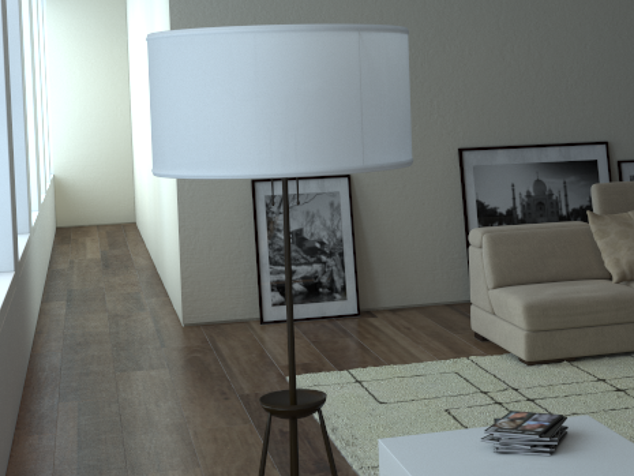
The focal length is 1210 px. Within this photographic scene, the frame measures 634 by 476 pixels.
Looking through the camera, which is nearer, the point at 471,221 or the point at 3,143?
the point at 3,143

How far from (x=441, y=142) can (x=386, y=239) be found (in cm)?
80

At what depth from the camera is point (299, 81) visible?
2926 millimetres

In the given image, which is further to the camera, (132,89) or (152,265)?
(132,89)

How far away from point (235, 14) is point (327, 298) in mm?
2068

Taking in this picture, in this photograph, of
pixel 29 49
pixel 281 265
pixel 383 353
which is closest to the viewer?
pixel 383 353

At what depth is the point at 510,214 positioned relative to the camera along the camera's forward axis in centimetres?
877

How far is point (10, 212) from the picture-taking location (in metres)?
6.58

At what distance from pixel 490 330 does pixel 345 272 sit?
1.59 m

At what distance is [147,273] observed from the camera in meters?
11.2

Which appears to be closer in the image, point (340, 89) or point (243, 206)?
point (340, 89)

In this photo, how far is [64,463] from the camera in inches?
215

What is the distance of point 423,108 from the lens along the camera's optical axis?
28.4 feet

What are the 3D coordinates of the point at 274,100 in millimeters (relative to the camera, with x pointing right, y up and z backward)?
(-102, 333, -2928)

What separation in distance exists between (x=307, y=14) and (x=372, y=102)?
5.56 m

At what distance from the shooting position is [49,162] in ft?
46.2

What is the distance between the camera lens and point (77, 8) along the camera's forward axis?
15385mm

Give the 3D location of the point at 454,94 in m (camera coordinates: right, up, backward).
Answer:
(1.00, 1.04, -8.69)

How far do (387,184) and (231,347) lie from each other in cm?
176

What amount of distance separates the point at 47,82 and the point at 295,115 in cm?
1302

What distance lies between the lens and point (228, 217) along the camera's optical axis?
8493mm

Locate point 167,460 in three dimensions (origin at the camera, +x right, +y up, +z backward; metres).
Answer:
(-0.64, -0.95, -5.41)

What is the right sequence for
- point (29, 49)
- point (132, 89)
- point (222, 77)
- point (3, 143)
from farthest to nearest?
point (132, 89) → point (29, 49) → point (3, 143) → point (222, 77)
